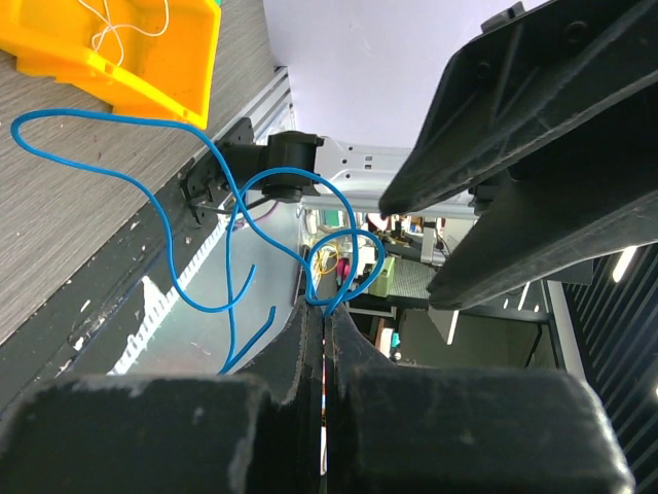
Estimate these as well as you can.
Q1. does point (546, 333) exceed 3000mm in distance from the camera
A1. yep

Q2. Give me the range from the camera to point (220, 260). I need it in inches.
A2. 23.3in

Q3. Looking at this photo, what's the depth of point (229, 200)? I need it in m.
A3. 0.587m

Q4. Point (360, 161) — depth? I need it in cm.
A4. 49.0cm

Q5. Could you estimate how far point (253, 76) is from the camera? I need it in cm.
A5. 64.5cm

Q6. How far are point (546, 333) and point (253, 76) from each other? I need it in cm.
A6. 500.3cm

